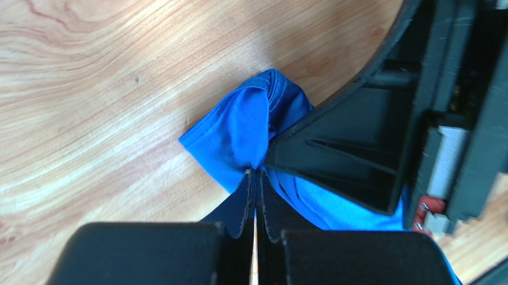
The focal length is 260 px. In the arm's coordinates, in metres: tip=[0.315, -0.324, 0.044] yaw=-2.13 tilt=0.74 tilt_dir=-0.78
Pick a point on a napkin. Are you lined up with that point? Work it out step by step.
Napkin: pixel (239, 127)
Spot straight below the gripper: (247, 164)
Error right in the image: about -0.008 m
Error up in the image: about 0.028 m
Image right, in the arm's axes = (cos(yaw), sin(yaw)) = (cos(-2.13), sin(-2.13)) = (-0.531, -0.848)
Image up, in the arm's axes = (-sin(yaw), cos(yaw)) = (0.848, -0.531)
Move = error right * image right + error up * image up = -0.008 * (-0.531, -0.848) + 0.028 * (0.848, -0.531) = (0.028, -0.008) m
New position = tip + move = (0.315, -0.324) + (0.028, -0.008) = (0.343, -0.332) m
Length of the move = sqrt(0.028^2 + (-0.008)^2) = 0.029 m
Lined up (within 0.02 m)? 0.029 >= 0.02, so no
